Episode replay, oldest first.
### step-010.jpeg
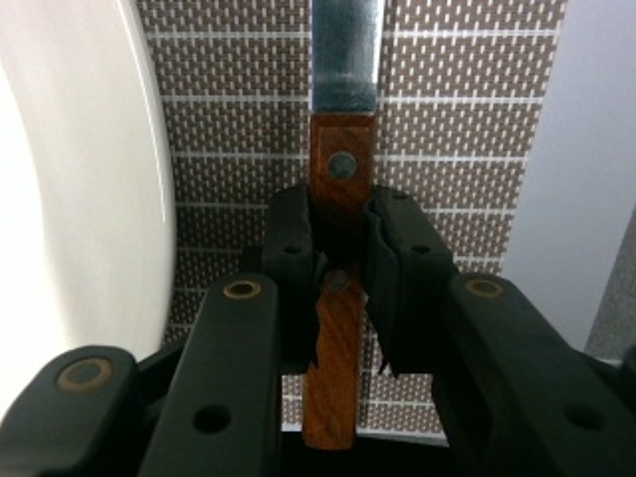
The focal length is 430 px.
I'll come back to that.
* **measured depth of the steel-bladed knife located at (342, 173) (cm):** 8.7
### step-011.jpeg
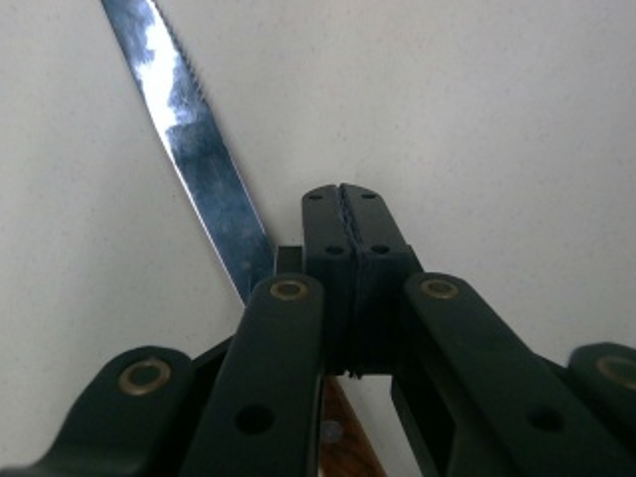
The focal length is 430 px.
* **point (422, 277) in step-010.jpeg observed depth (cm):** 7.7
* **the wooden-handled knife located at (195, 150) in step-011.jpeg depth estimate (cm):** 11.6
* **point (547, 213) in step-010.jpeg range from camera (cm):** 10.1
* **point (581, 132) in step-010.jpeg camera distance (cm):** 9.2
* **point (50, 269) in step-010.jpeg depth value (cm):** 10.8
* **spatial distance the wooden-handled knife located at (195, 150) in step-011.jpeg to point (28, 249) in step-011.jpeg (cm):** 5.3
